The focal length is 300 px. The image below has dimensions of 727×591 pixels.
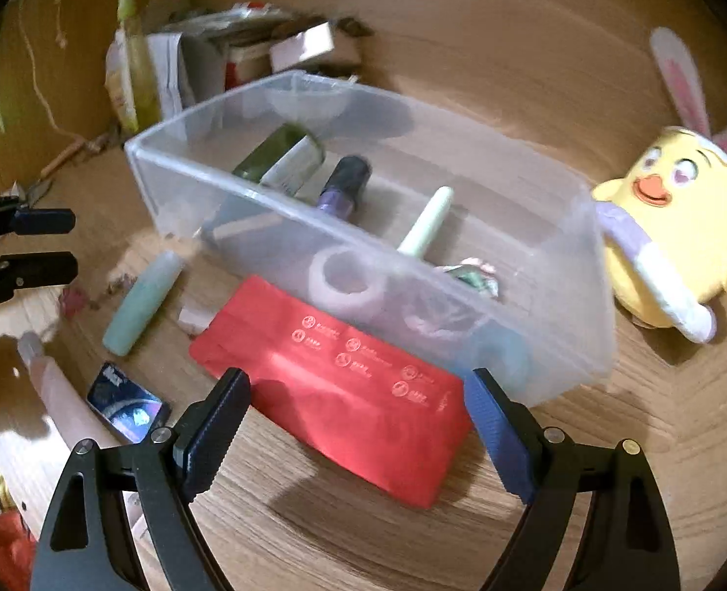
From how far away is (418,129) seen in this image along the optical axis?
20.1 cm

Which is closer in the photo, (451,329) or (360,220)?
(451,329)

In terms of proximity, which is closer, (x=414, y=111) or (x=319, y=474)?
(x=319, y=474)

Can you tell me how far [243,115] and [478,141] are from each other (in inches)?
6.92

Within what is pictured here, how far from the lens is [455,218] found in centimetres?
23.0

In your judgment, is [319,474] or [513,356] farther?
[319,474]

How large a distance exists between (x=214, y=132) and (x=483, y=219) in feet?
0.714

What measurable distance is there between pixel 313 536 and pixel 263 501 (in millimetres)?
27

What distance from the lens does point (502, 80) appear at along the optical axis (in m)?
0.226

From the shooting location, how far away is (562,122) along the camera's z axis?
22.4 cm

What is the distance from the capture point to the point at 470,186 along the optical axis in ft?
0.705

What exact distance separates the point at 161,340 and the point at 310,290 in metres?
0.092

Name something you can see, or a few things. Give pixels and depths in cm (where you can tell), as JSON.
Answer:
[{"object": "yellow plush chick", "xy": [675, 223]}, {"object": "purple bottle", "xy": [344, 184], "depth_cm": 18.9}, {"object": "green bottle", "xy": [283, 157], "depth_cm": 16.7}, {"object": "mint tube", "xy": [143, 301], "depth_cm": 13.8}, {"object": "red packet", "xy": [341, 385], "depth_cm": 11.9}, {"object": "clear plastic bin", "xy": [312, 243]}]

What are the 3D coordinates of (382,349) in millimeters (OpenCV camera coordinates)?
(8, 23, 128)

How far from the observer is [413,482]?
0.096m

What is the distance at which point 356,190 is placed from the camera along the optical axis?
0.189m

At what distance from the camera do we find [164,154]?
116 millimetres

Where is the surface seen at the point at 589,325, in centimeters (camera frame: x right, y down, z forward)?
(9.5, 1.3, 10.1)
